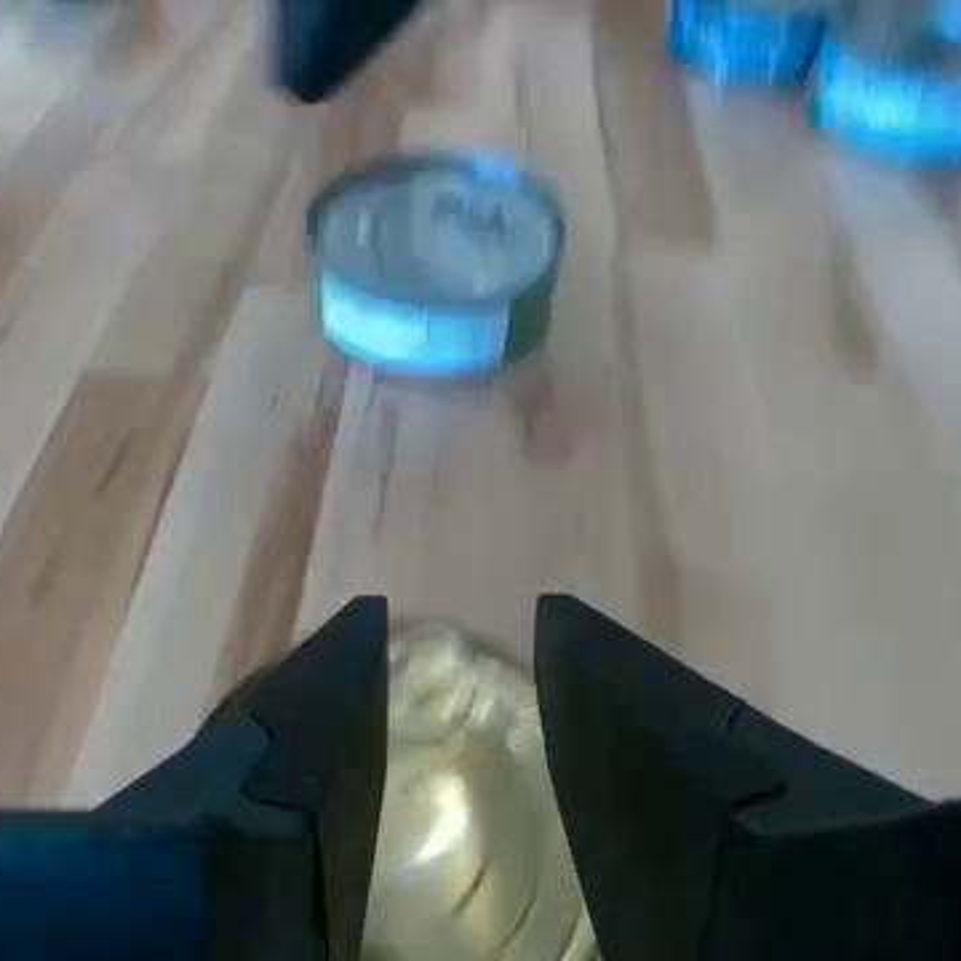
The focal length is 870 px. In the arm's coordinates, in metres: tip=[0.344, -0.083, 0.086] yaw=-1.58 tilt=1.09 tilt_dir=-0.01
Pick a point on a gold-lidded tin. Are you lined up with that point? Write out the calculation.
Gold-lidded tin: pixel (473, 892)
Where the gripper would land if lowered vertically: (442, 888)
Gap right in the picture ~ 0.007 m
Gap up in the picture ~ -0.001 m
Picture right, in the arm's axes = (cos(yaw), sin(yaw)) = (cos(-1.58), sin(-1.58)) = (-0.009, -1.000)
Picture up, in the arm's axes = (-sin(yaw), cos(yaw)) = (1.000, -0.009)
Move = gap right * picture right + gap up * picture up = 0.007 * (-0.009, -1.000) + (-0.001) * (1.000, -0.009) = (-0.001, -0.007) m
Target = tip + move = (0.344, -0.083) + (-0.001, -0.007) = (0.343, -0.090) m
Distance to move = sqrt((-0.001)**2 + (-0.007)**2) = 0.007 m
Lined up (within 0.02 m)? 0.007 < 0.02, so yes
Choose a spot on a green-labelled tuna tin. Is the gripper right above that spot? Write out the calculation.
Green-labelled tuna tin: pixel (436, 228)
Where the gripper would land if lowered vertically: (442, 888)
Gap right in the picture ~ 0.003 m
Gap up in the picture ~ 0.187 m
Picture right, in the arm's axes = (cos(yaw), sin(yaw)) = (cos(-1.58), sin(-1.58)) = (-0.009, -1.000)
Picture up, in the arm's axes = (-sin(yaw), cos(yaw)) = (1.000, -0.009)
Move = gap right * picture right + gap up * picture up = 0.003 * (-0.009, -1.000) + 0.187 * (1.000, -0.009) = (0.187, -0.005) m
Target = tip + move = (0.344, -0.083) + (0.187, -0.005) = (0.531, -0.088) m
Distance to move = sqrt(0.187**2 + (-0.005)**2) = 0.187 m
Lined up (within 0.02 m)? 0.187 >= 0.02, so no
